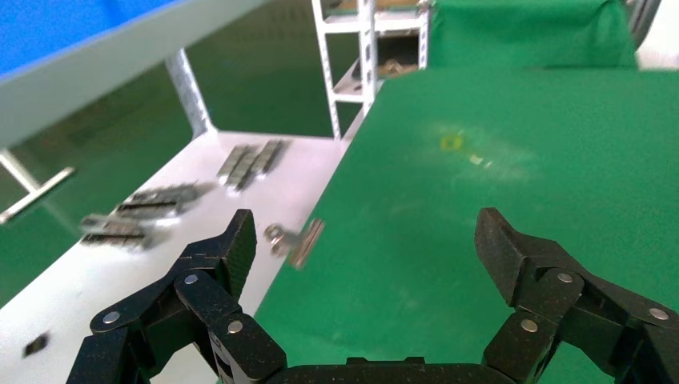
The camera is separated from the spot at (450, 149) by 0.538 m.
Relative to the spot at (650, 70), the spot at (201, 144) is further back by 0.232 m.
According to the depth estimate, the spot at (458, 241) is 0.403 m from the camera.
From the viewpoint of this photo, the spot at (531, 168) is 0.484 m away.
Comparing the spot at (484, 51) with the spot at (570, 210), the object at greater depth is the spot at (484, 51).
